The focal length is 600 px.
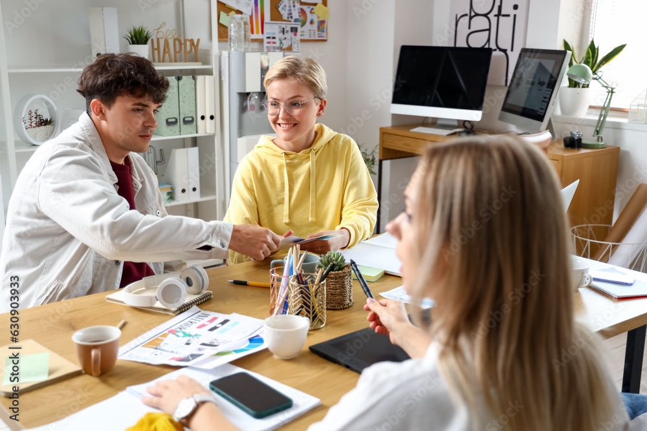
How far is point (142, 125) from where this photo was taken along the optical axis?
176cm

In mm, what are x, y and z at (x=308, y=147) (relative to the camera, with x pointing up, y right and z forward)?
(247, -55, 2172)

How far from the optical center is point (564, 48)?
11.5ft

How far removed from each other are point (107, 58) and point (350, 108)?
2832mm

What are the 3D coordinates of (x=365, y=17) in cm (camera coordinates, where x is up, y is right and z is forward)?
(138, 30, 420)

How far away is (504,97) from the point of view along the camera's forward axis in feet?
12.7

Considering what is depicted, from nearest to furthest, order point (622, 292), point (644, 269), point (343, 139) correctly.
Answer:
point (622, 292), point (343, 139), point (644, 269)

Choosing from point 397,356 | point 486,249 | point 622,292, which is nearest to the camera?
point 486,249

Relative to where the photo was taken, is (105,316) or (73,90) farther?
(73,90)

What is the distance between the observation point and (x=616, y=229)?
121 inches

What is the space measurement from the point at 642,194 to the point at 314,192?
1.91 metres

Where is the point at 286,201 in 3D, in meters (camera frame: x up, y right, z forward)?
(0.05, -0.13, 2.09)

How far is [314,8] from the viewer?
4098 millimetres

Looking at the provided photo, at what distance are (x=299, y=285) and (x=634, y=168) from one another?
2611 millimetres

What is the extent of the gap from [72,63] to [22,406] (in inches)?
106

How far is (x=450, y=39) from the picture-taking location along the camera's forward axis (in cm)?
412

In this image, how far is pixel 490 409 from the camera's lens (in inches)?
27.7

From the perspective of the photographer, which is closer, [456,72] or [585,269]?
[585,269]

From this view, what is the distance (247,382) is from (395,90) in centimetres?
321

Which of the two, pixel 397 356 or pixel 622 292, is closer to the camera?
pixel 397 356

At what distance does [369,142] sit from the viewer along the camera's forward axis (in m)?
4.34

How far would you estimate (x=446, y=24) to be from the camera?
4129 mm

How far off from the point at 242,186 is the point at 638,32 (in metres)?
2.56
